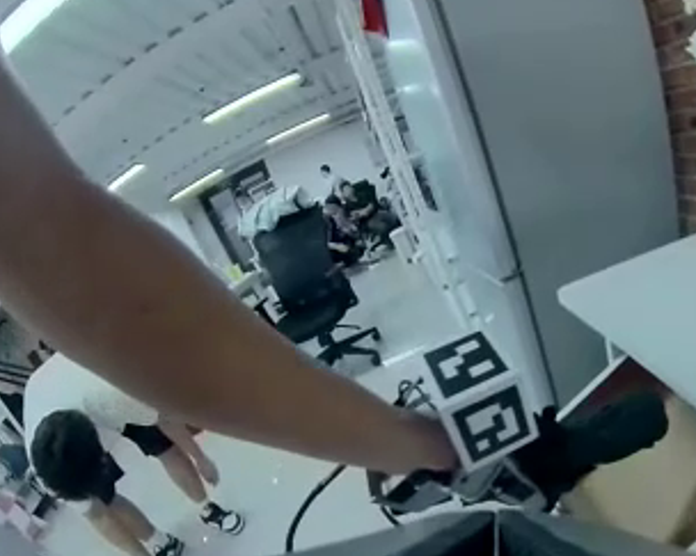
camera-to-point (333, 488) minus camera-to-point (500, 133)?
(1) 74.9 centimeters (2) 122.0 centimeters
=> (1)
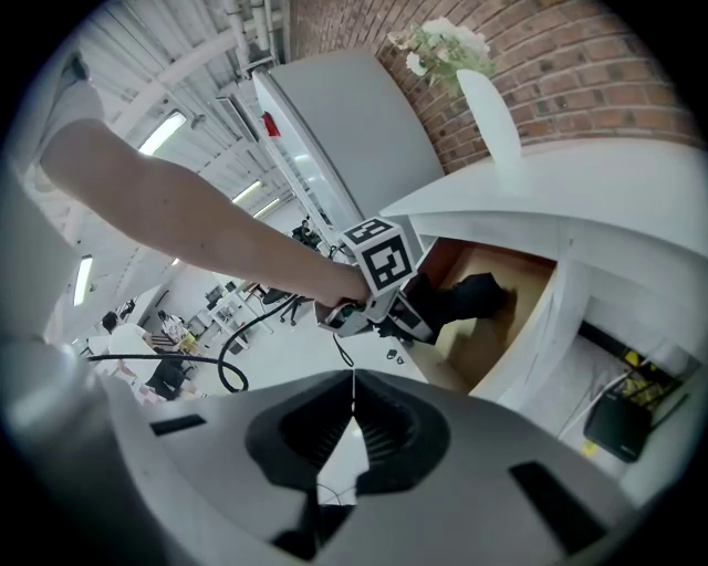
camera-to-point (295, 155) minus camera-to-point (318, 258)?
(1) 11.9 centimeters (2) 24.4 centimeters (3) 50.2 centimeters
=> (3)
